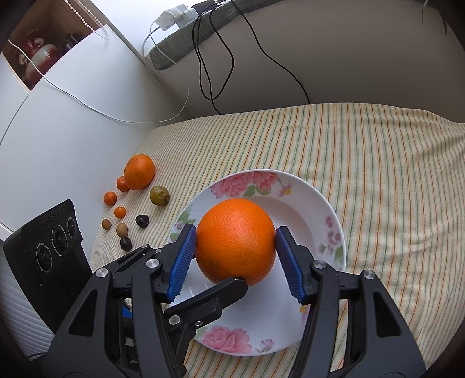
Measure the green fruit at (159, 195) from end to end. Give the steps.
True size: about 3.3 cm
Edge pixels: (159, 185), (159, 206)
Size in pixels = 206 - 185 = 21 px
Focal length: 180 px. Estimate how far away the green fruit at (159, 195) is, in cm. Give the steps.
Distance = focal length * true size / size in pixels = 180 * 3.3 / 21 = 28.3 cm
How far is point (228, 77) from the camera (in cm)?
37.0
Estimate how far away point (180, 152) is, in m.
0.328
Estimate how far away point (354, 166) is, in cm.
16.2
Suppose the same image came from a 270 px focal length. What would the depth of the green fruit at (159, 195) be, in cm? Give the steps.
Distance = focal length * true size / size in pixels = 270 * 3.3 / 21 = 42.4 cm
